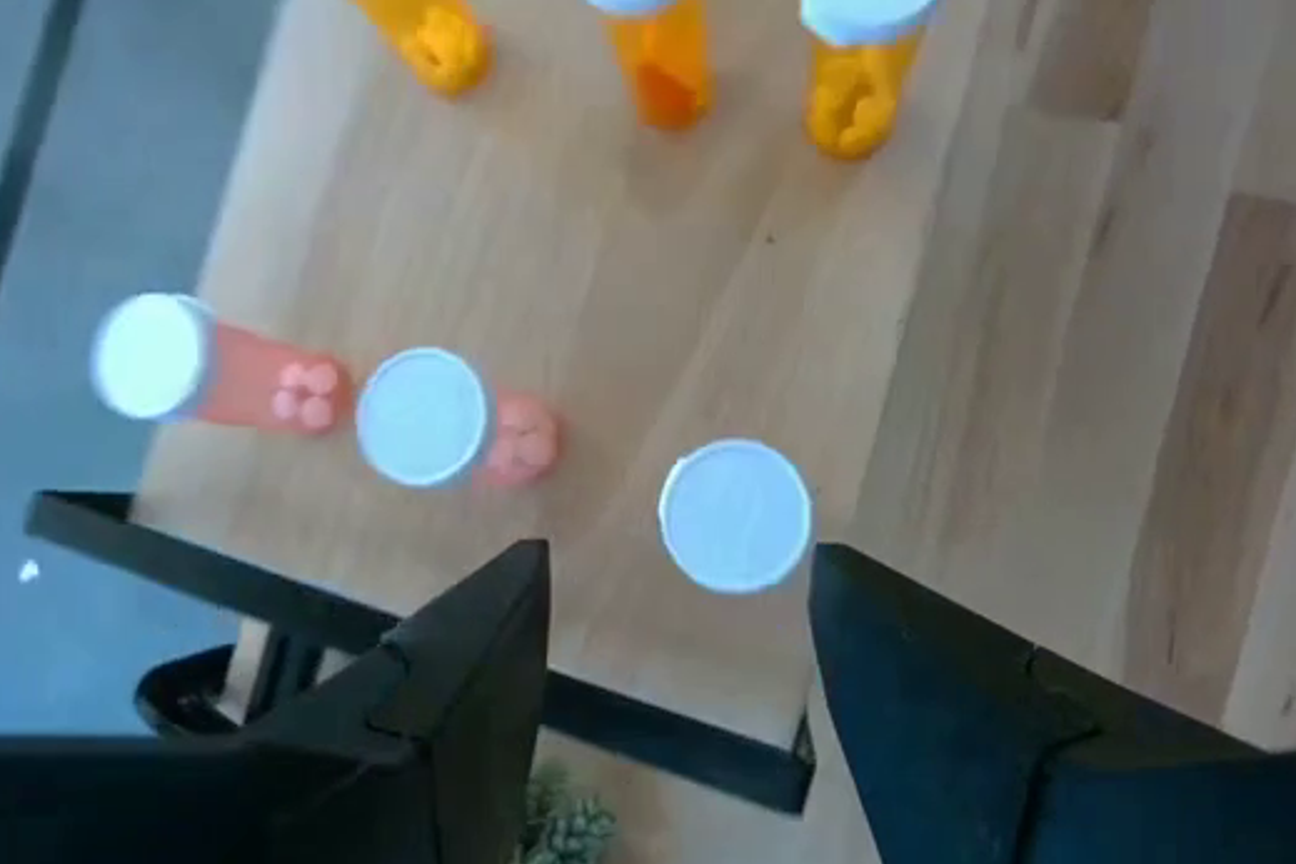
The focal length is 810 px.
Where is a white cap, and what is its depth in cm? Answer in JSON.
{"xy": [735, 500], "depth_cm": 14.0}
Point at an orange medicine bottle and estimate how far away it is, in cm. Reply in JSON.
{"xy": [453, 33], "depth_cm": 20.6}
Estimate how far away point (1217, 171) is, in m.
0.315
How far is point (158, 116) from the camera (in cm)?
134.9
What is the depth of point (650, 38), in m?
0.171
